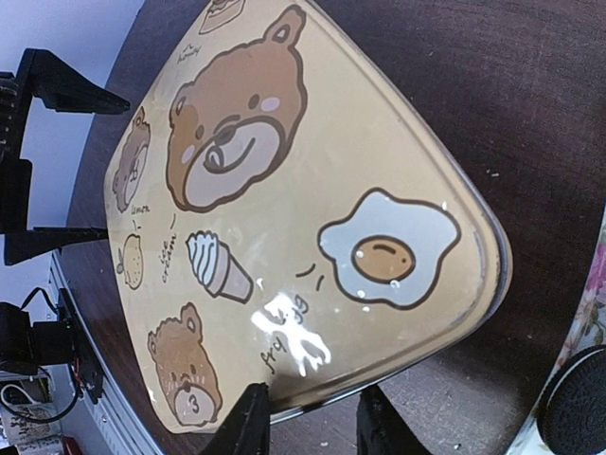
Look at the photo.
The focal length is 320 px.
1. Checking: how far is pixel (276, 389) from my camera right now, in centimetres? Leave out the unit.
9.2
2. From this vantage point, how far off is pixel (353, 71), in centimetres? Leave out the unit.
8.3
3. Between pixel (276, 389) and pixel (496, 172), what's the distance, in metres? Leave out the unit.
0.120
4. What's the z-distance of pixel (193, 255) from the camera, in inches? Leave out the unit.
4.8
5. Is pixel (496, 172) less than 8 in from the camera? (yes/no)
yes
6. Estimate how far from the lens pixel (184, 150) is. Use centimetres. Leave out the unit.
13.2
